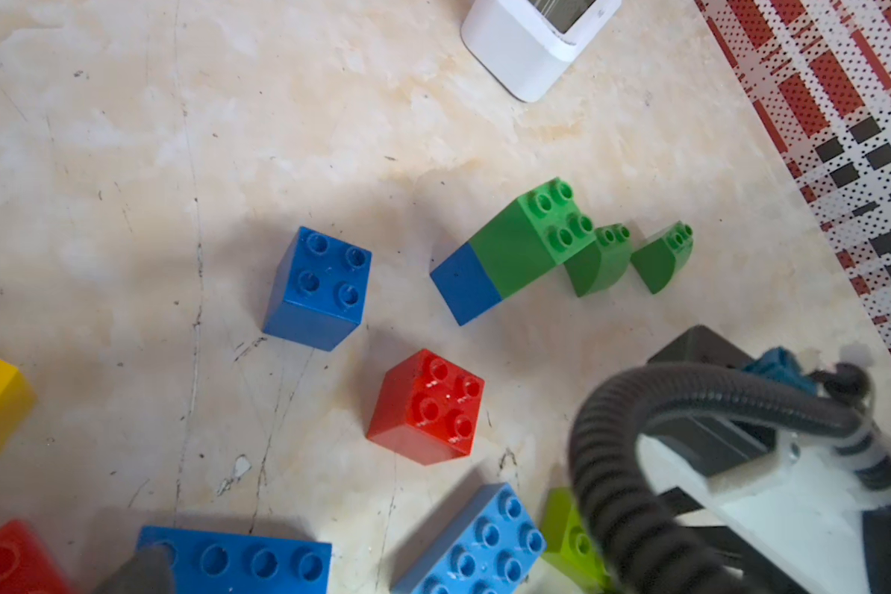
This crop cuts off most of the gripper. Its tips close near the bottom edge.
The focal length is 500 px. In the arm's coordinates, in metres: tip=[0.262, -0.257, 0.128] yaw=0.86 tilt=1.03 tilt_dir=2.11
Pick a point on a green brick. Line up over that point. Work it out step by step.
Green brick: at (538, 231)
Going straight down, the gripper lands at: (284, 574)
Offset right in the picture: about 0.078 m
Offset up in the picture: about 0.117 m
Picture right, in the arm's axes = (cos(yaw), sin(yaw)) = (cos(0.86), sin(0.86)) = (0.652, 0.758)
Picture up, in the arm's axes = (-sin(yaw), cos(yaw)) = (-0.758, 0.652)
Move = offset right * picture right + offset up * picture up = 0.078 * (0.652, 0.758) + 0.117 * (-0.758, 0.652) = (-0.038, 0.135) m
New position = tip + move = (0.262, -0.257) + (-0.038, 0.135) = (0.224, -0.122) m
Length of the move = sqrt((-0.038)^2 + 0.135^2) = 0.140 m
Already lined up (within 0.02 m)? 0.140 >= 0.02, so no
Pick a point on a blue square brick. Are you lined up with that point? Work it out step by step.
Blue square brick: at (319, 284)
Going straight down, the gripper lands at: (284, 574)
Offset right in the picture: about -0.003 m
Offset up in the picture: about 0.091 m
Picture right, in the arm's axes = (cos(yaw), sin(yaw)) = (cos(0.86), sin(0.86)) = (0.652, 0.758)
Picture up, in the arm's axes = (-sin(yaw), cos(yaw)) = (-0.758, 0.652)
Move = offset right * picture right + offset up * picture up = -0.003 * (0.652, 0.758) + 0.091 * (-0.758, 0.652) = (-0.071, 0.057) m
New position = tip + move = (0.262, -0.257) + (-0.071, 0.057) = (0.191, -0.200) m
Length of the move = sqrt((-0.071)^2 + 0.057^2) = 0.091 m
Lined up (within 0.02 m)? 0.091 >= 0.02, so no
